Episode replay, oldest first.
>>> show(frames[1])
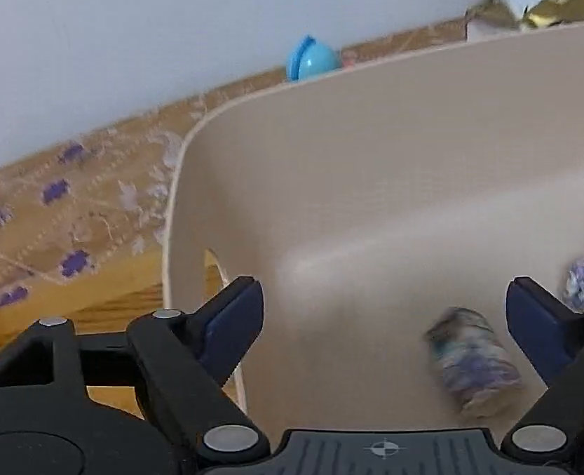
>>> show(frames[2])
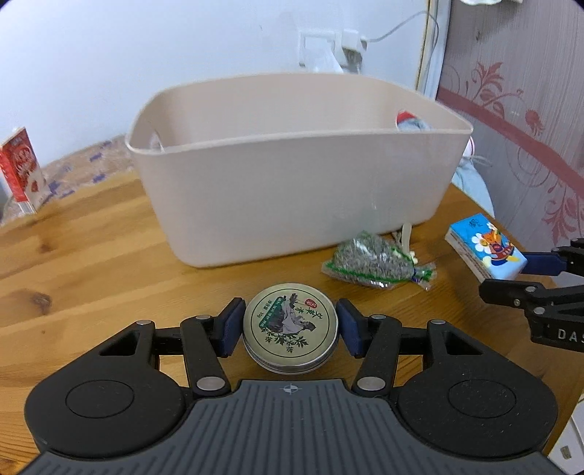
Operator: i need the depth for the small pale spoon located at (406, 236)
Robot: about 24.5cm
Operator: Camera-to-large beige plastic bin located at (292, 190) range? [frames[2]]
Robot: about 17.6cm
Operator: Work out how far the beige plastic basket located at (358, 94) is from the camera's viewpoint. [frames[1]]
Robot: about 26.2cm
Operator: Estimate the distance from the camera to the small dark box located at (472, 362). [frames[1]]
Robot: about 24.0cm
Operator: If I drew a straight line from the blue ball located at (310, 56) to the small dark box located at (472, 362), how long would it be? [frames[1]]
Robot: about 26.5cm
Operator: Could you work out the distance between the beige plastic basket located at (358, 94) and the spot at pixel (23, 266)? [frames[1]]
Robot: about 30.6cm
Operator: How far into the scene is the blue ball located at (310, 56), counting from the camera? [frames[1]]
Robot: about 39.2cm
